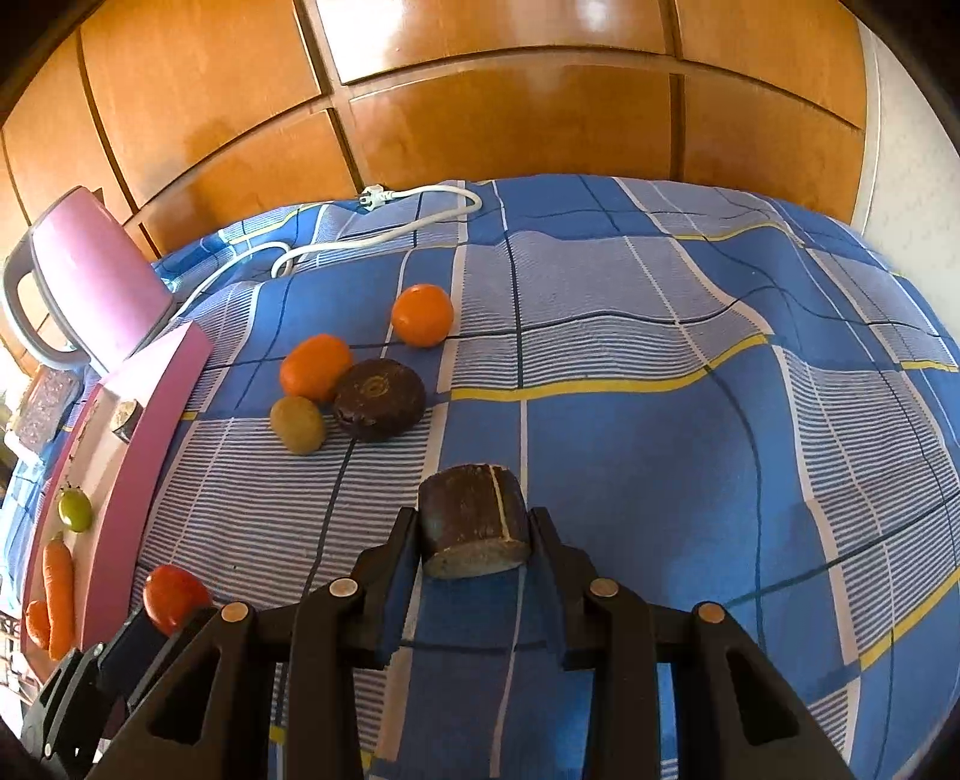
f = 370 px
Should I advise someone starting from the short dark brown cylinder at <471, 507> to search to the left in the image for the kiwi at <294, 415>?
1) yes 2) no
1
Moving at the same steady speed straight from the camera, which could the gripper reach last, the short dark brown cylinder at <471, 507> or the kiwi?
1) the short dark brown cylinder 2) the kiwi
2
If we keep only the pixel columns to the left of the kiwi's center, is the short dark brown cylinder at <471, 507>'s center kept?
1) yes 2) no
2
In a re-render with exponential distance fog, which would show weaker contrast, the short dark brown cylinder at <471, 507> or the dark round fruit at <381, 396>?
1) the dark round fruit 2) the short dark brown cylinder
1
